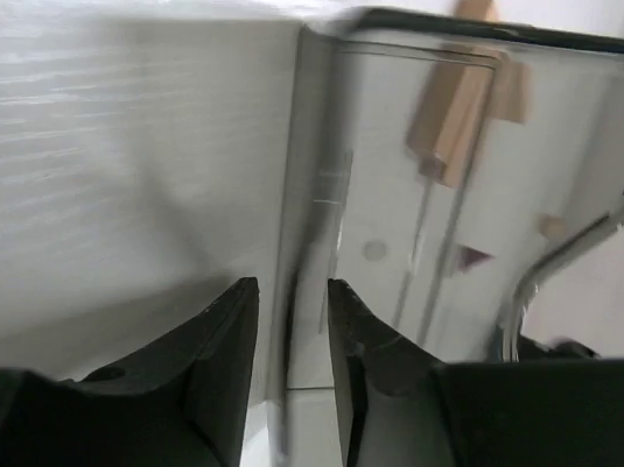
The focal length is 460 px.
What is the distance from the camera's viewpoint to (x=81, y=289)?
104mm

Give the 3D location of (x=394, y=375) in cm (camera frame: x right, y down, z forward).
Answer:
(1.3, 2.2, 7.1)

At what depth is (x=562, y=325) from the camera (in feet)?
3.299

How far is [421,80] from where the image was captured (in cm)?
20.1

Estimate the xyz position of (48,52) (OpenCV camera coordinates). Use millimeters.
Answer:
(-47, -33, 81)

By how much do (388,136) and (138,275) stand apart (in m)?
0.128

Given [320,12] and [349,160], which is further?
[349,160]

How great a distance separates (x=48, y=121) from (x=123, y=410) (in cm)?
6.4

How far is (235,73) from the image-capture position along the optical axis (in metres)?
0.119

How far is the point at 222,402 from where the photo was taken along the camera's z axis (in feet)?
0.293

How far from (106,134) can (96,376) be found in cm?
5.1

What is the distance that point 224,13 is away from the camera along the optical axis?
0.109 meters

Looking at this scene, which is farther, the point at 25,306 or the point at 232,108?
the point at 232,108

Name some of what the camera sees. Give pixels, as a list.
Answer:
- grey tray (421, 245)

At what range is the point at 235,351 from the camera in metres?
0.104

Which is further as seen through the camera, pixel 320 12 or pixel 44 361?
pixel 320 12

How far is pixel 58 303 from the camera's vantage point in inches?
3.94

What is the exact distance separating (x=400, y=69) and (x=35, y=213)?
0.147m
